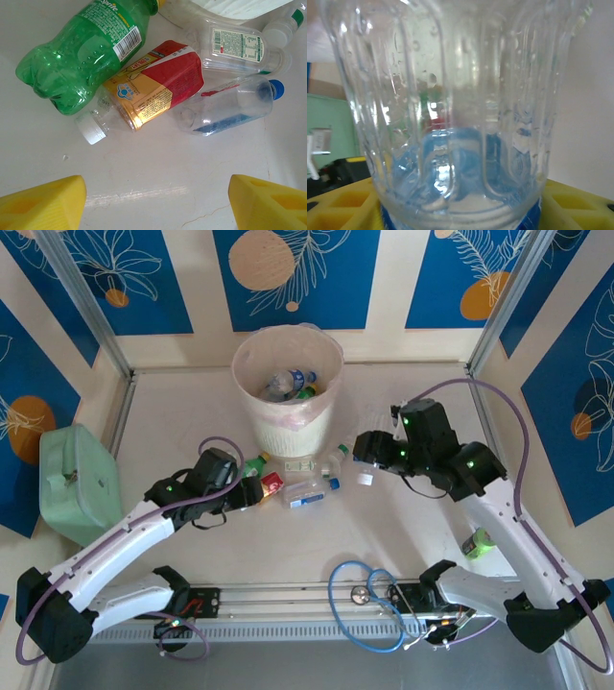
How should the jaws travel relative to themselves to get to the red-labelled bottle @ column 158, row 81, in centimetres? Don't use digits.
Right zero centimetres, then up two centimetres, then forward ten centimetres.
